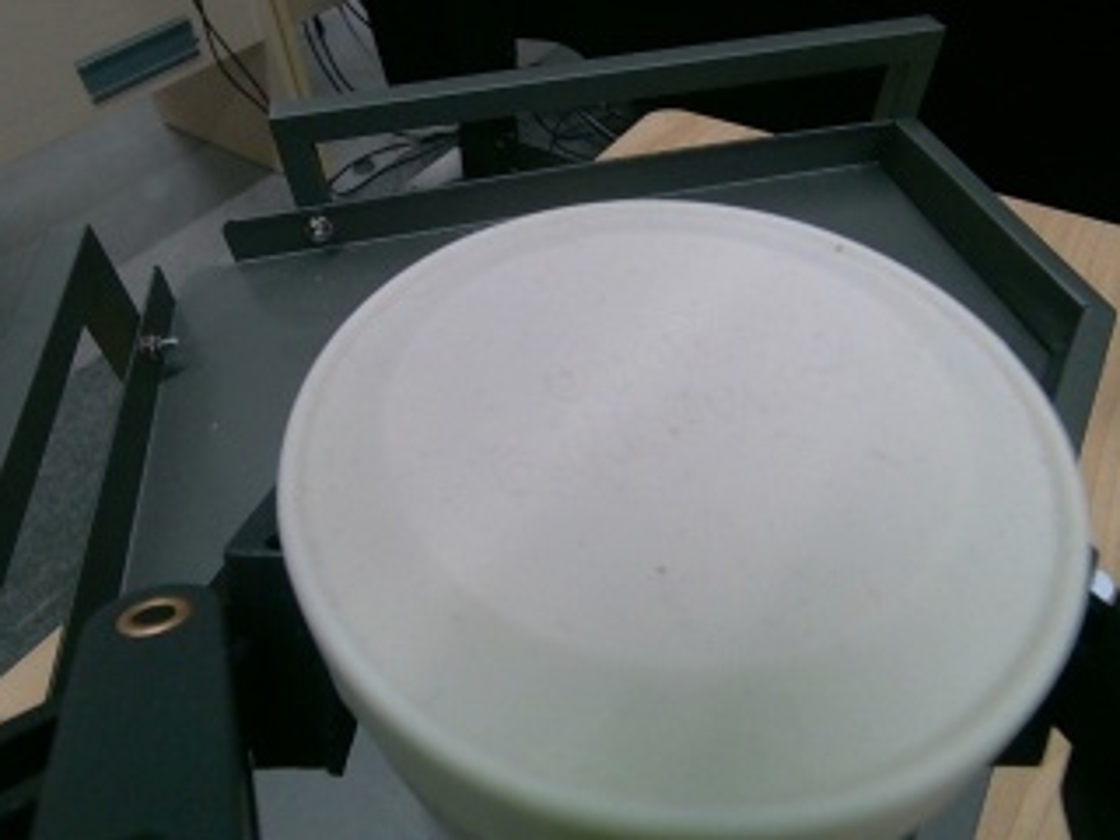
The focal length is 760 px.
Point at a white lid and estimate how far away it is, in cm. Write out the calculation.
Location: (680, 509)
Edges: (281, 518), (1083, 518)
Size in pixels = 1083 - 281 = 802 px
Real size ≈ 7.4 cm
Distance from the camera = focal length × real size / size in pixels = 760 × 7.4 / 802 = 7.0 cm
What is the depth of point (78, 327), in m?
0.21
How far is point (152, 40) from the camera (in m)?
1.36
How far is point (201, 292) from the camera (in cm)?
28.6
